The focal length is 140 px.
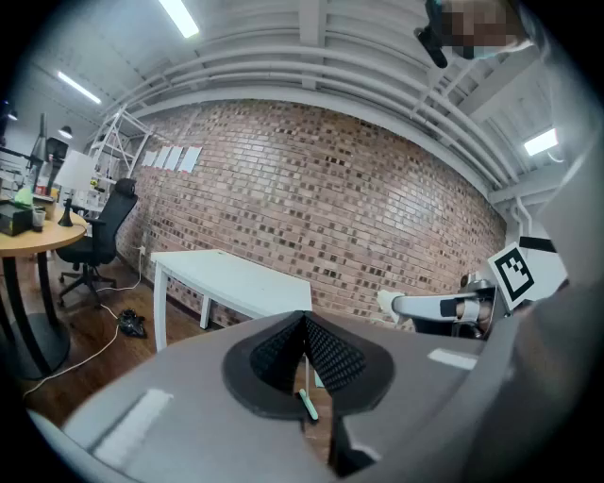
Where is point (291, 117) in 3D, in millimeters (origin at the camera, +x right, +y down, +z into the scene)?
(-95, -1210, 1134)

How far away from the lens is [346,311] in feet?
3.464

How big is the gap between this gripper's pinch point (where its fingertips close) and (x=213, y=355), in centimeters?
7.8

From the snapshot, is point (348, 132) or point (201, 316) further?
point (348, 132)

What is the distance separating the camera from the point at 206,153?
1.146m

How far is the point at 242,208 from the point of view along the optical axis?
3.655 feet

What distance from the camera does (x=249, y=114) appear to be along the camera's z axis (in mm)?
1148

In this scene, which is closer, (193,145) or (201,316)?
(201,316)

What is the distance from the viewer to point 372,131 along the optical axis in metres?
1.109

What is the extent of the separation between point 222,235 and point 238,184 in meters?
0.460

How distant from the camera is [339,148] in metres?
1.110

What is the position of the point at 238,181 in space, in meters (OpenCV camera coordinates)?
(-0.543, -0.512, 1.123)

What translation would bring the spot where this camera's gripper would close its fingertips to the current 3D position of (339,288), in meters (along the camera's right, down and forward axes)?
(0.294, 0.324, 0.956)

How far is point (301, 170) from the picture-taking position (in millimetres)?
1111

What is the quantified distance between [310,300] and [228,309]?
0.821m

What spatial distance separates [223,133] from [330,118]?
3.596 ft

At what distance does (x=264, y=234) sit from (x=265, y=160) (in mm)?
647

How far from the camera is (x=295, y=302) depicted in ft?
2.065

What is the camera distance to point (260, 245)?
3.609 feet

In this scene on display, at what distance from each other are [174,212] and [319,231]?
56.42 inches

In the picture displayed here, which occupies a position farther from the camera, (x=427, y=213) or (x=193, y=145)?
(x=193, y=145)

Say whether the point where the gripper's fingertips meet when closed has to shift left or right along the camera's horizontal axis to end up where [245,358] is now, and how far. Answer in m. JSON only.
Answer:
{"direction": "left", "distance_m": 0.032}

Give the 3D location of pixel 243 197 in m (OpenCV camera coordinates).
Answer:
(-0.477, -0.360, 1.117)

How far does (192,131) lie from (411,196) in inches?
96.07

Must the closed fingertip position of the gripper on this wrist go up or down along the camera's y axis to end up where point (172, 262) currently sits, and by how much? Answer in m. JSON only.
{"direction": "down", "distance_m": 0.049}
